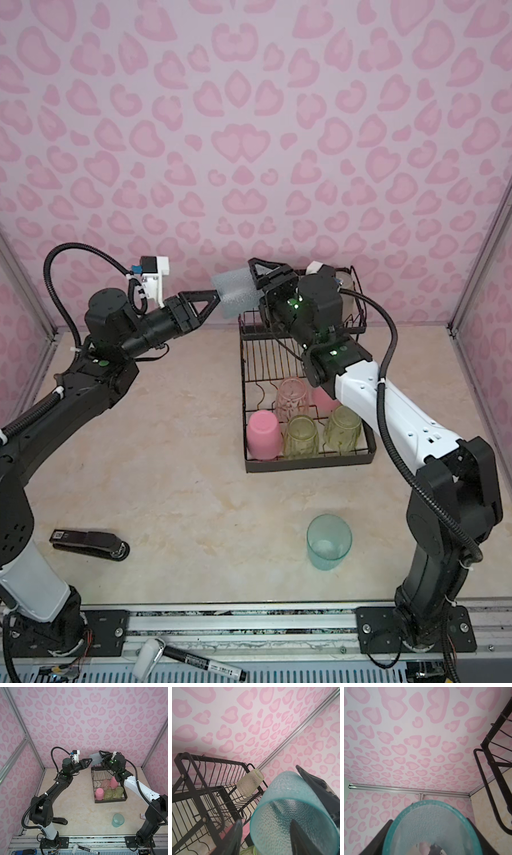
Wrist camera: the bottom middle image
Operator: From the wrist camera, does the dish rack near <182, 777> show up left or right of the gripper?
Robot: left
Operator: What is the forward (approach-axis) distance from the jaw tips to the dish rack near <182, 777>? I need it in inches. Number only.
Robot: 4.2
